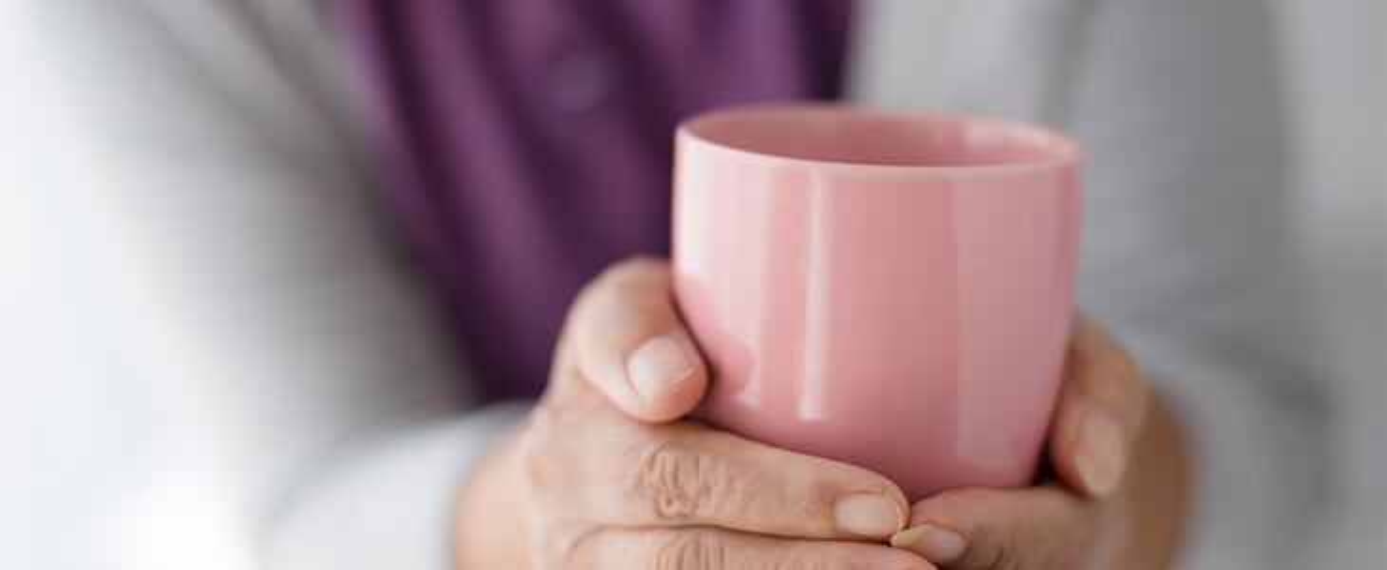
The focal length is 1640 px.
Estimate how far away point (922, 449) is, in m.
0.350
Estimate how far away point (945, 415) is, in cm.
34.6
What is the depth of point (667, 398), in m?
0.354
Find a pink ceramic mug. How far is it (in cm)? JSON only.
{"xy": [880, 284], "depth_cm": 33.2}
